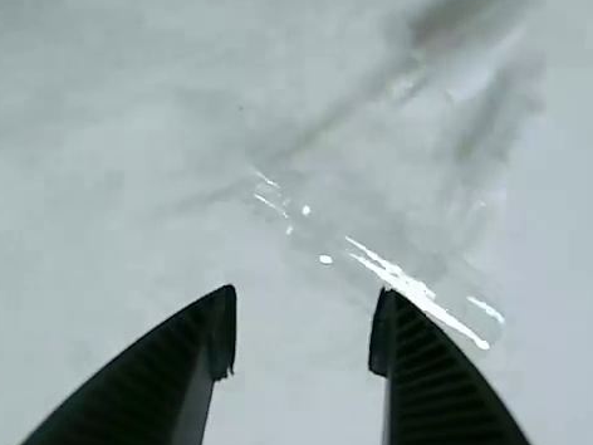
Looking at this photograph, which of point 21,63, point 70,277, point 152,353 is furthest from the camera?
point 70,277

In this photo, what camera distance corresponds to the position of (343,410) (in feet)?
0.930

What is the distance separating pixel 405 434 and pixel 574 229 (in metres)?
0.212

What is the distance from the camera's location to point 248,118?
0.204 metres

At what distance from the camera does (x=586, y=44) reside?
0.227 meters

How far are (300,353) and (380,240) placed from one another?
0.213ft

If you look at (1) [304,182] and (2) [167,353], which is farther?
(1) [304,182]

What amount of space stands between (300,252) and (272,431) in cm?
10.4

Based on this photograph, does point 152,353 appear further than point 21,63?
No

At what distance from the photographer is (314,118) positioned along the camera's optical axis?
0.211 metres

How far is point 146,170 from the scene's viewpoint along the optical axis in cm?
20.6

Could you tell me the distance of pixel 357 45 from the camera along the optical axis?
0.204 metres

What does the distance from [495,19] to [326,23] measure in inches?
2.53

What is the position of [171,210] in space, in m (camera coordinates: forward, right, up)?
(0.215, -0.048, 0.005)

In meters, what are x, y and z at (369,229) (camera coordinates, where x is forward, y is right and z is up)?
(0.238, 0.031, -0.003)

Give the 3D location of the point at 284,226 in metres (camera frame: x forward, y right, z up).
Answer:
(0.227, -0.005, -0.002)

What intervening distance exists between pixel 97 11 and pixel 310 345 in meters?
0.161

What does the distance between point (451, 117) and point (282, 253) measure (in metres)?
0.085

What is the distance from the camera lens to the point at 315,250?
23.6cm

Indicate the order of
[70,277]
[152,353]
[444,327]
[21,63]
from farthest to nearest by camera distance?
[444,327], [70,277], [21,63], [152,353]

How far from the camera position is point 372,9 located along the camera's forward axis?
0.200m

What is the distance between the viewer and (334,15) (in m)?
0.197
